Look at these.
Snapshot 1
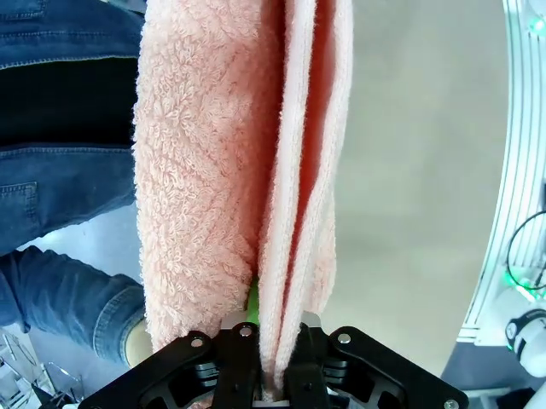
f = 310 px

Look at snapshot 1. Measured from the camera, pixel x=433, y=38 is 433 mm away.
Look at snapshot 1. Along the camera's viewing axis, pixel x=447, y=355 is 557 mm out.
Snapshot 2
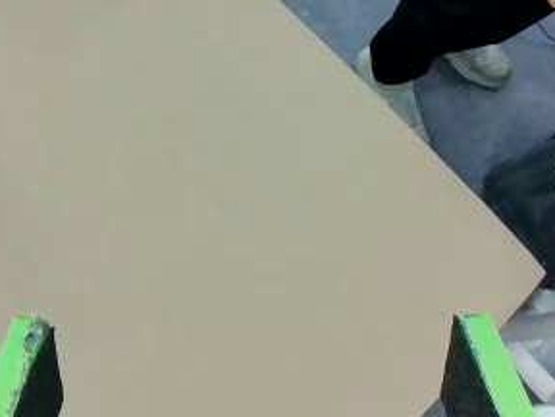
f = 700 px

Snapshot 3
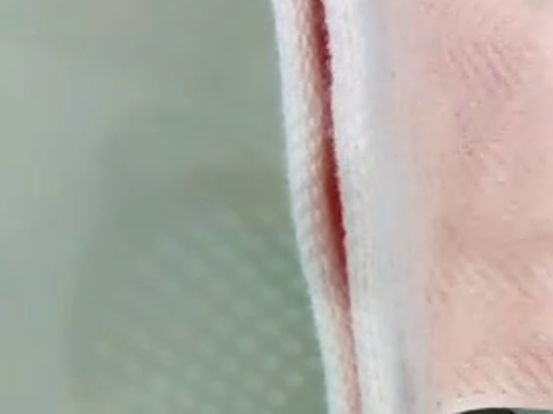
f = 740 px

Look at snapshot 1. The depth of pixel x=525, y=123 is 528 mm.
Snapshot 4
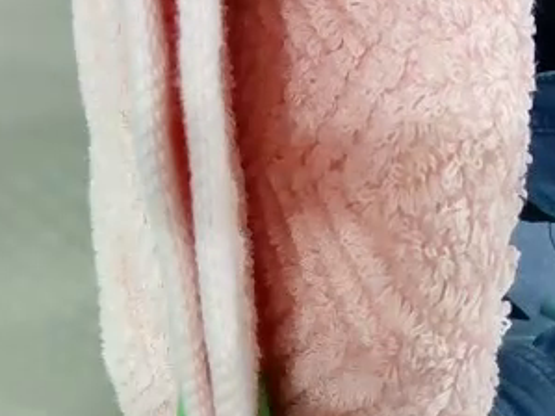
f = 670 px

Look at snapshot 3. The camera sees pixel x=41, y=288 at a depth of 537 mm.
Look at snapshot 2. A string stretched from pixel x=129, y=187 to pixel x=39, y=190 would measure 97 mm.
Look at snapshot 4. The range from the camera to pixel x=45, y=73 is 497 mm.
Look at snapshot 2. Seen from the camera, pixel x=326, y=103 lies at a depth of 759 mm.
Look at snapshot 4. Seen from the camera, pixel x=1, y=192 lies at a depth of 506 mm.
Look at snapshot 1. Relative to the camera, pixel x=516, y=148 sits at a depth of 549 mm.
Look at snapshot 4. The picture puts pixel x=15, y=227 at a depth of 516 mm.
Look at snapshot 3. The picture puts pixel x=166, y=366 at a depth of 554 mm.
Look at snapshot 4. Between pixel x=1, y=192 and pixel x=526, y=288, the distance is 1656 mm.
